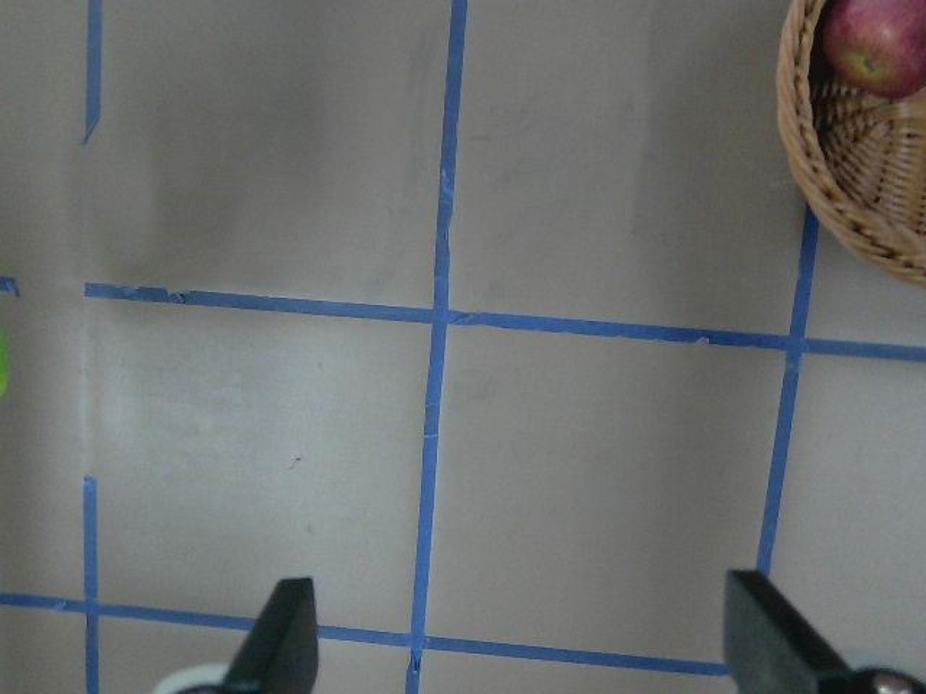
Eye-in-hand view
Depth aside, aligning with the red apple needs a move of 0.20 meters to the right and 0.20 meters up.
Only counting the approach direction, the red apple is forward of the fingertip plane by 0.21 meters.
